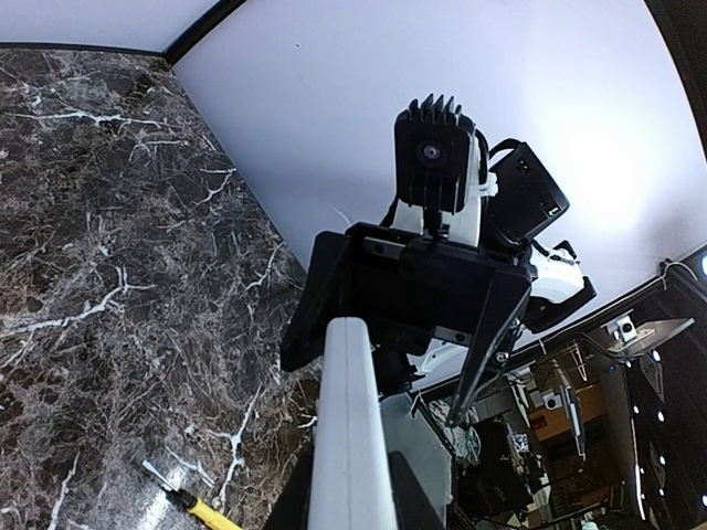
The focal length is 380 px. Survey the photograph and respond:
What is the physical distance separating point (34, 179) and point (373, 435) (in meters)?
0.429

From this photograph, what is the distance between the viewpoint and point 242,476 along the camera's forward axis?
1.258 ft

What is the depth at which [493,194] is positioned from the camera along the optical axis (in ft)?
0.793

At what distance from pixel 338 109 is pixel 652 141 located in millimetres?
668

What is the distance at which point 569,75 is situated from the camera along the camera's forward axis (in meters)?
0.583

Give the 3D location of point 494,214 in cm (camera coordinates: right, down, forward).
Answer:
(10.4, -3.6, 24.7)

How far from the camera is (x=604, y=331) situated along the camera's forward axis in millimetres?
750

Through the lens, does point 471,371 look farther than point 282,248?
No

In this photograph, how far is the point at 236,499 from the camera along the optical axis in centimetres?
35.8

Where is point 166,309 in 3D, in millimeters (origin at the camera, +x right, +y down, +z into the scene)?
(-210, 51, 413)

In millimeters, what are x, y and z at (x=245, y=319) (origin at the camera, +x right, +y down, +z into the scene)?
(-143, 77, 537)

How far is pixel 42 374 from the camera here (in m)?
0.245

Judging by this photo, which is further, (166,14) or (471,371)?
(166,14)

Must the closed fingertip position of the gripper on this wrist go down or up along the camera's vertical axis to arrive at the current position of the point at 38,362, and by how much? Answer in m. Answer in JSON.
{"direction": "down", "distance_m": 0.029}

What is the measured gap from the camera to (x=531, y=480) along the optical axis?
10.707 feet

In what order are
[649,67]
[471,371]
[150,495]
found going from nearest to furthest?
[471,371]
[150,495]
[649,67]

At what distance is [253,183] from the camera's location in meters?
0.791

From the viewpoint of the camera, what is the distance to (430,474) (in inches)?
31.73

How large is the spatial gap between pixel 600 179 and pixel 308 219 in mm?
625

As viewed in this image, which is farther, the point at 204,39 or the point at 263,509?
the point at 204,39

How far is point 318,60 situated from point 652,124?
2.321ft

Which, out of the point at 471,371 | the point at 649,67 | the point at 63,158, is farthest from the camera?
the point at 649,67

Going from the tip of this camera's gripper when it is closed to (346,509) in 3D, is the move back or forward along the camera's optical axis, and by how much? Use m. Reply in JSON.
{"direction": "back", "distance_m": 0.033}

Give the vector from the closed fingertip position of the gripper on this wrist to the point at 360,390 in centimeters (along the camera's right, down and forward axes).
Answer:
(0.2, -2.0, 0.7)

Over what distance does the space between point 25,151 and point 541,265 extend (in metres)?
0.579

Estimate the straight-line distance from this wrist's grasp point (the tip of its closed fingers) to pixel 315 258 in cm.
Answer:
12.0

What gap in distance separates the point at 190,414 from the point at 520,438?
4.069 metres
